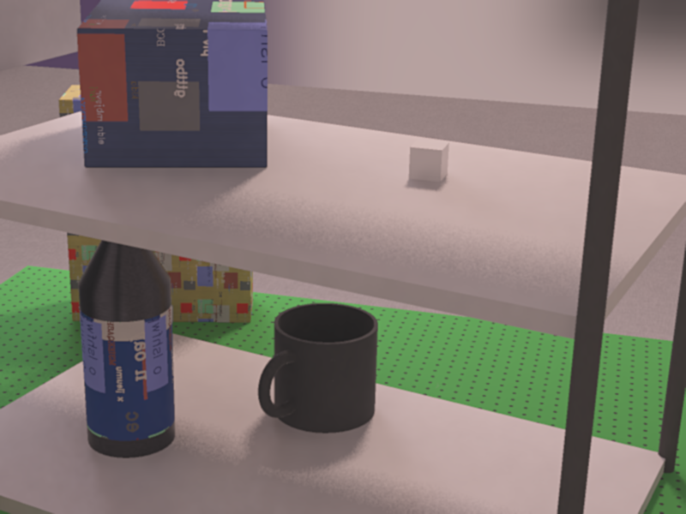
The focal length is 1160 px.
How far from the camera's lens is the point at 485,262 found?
25.74 inches

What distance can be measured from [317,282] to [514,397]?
0.417 meters

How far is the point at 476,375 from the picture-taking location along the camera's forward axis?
1.057 m

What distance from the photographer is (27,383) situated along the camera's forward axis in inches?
40.24

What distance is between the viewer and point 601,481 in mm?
865

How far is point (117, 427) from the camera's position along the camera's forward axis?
87.2 cm

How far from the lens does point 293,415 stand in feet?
3.042

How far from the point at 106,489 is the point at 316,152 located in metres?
0.289

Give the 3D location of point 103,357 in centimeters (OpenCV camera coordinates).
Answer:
(-17.6, 7.4, 85.4)

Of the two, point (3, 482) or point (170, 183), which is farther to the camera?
point (3, 482)

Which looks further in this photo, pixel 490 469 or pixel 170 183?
pixel 490 469

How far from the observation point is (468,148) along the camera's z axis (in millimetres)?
888

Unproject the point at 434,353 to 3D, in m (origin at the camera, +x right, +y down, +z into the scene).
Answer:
(0.086, 0.091, 1.100)

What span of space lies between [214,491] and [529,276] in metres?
0.324

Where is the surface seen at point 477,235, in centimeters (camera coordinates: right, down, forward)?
(8.0, -1.3, 69.8)

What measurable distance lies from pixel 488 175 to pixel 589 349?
26.4 cm

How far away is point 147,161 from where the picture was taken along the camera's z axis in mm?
817

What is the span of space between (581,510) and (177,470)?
0.356 m

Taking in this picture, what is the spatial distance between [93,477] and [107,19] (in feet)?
1.088

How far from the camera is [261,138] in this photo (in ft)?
2.681
